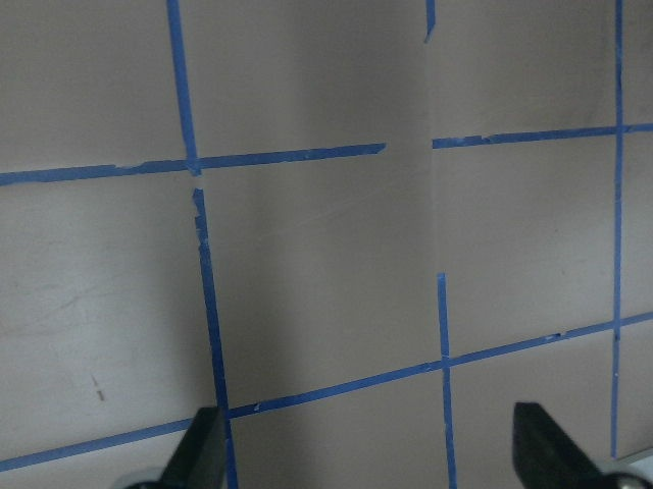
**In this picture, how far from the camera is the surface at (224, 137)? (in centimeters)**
42.5 centimeters

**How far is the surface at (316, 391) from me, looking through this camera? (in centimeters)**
48.3 centimeters

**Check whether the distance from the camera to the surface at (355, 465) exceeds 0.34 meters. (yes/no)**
Yes

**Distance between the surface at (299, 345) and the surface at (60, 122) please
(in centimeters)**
28.9 centimeters

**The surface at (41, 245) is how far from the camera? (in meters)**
0.390 meters

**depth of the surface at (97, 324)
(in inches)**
16.1 inches

